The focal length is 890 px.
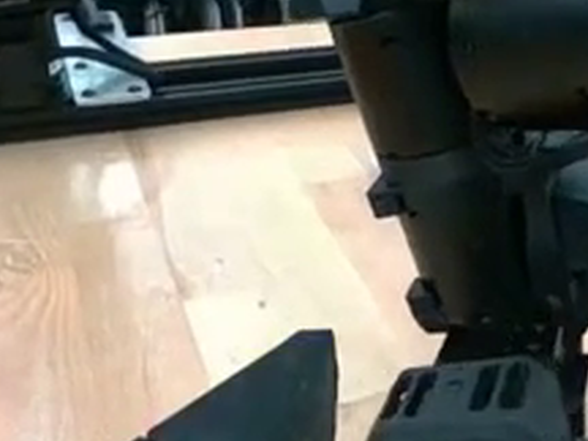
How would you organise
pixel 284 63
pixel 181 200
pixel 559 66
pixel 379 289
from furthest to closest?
pixel 284 63, pixel 181 200, pixel 379 289, pixel 559 66

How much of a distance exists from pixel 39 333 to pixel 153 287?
2.36 inches

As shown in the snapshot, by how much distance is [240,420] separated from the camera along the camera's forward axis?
0.263ft

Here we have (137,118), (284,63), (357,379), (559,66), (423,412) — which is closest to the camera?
(559,66)

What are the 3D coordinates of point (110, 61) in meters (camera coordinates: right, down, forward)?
(-0.126, -0.113, 0.645)

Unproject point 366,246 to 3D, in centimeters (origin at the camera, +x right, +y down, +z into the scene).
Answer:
(4.2, 1.4, 49.6)

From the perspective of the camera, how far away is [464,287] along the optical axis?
29.1 centimetres

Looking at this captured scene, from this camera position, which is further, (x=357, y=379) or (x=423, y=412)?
(x=357, y=379)

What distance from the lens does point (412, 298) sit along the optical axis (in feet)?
1.009

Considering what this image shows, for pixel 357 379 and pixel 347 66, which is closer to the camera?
pixel 347 66

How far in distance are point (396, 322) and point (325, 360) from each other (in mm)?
344

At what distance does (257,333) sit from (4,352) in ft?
0.374

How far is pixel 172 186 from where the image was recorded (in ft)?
1.829

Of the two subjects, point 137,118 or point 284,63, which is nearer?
point 137,118

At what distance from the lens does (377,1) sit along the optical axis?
0.246 metres

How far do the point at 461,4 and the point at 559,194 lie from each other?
7.2cm

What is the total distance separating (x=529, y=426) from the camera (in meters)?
0.249

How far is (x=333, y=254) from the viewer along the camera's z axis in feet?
1.611

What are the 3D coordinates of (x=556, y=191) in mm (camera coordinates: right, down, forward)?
(84, -9, 270)

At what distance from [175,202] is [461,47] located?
327mm

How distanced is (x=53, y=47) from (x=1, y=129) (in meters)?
0.063

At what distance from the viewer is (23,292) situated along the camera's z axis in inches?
18.27

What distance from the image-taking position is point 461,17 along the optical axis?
0.236m
